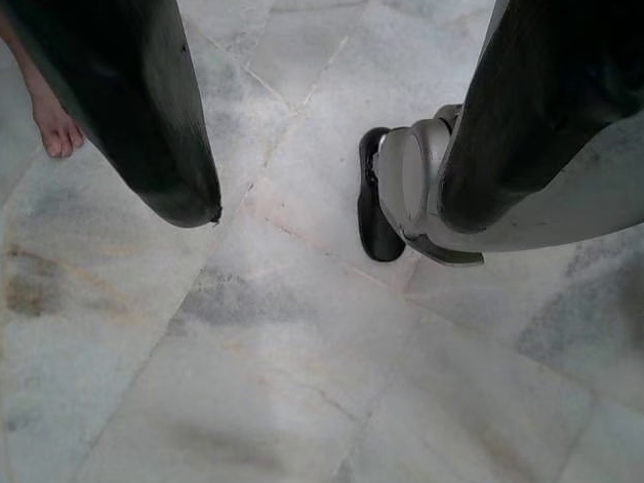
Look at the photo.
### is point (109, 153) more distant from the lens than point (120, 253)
No

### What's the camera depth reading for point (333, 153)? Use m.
0.605 m

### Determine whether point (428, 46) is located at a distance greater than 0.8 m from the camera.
No

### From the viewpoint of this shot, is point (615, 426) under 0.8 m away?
Yes

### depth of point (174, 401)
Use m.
0.592 m

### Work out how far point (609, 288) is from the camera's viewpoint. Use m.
0.593 m

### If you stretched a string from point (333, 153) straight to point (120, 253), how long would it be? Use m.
0.349 m

